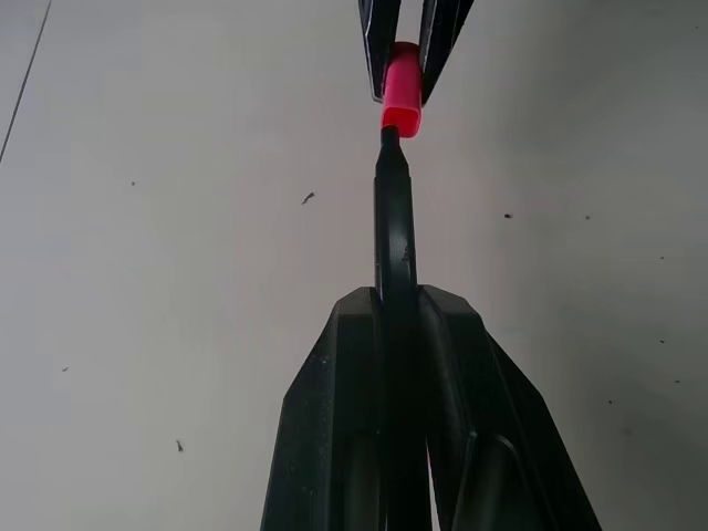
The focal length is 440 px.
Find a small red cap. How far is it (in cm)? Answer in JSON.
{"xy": [402, 89], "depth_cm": 10.4}
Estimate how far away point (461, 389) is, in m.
0.062
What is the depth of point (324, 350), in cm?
7.1
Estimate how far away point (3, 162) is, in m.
0.213
